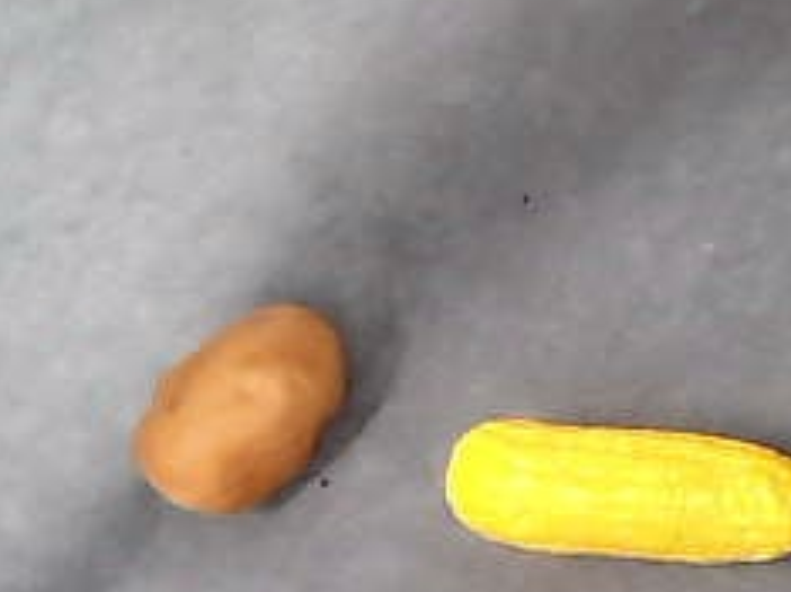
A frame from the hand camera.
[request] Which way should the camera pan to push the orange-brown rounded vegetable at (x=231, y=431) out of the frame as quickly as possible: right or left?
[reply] right
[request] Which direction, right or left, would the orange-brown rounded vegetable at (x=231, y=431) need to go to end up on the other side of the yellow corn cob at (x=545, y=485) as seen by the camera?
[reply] right
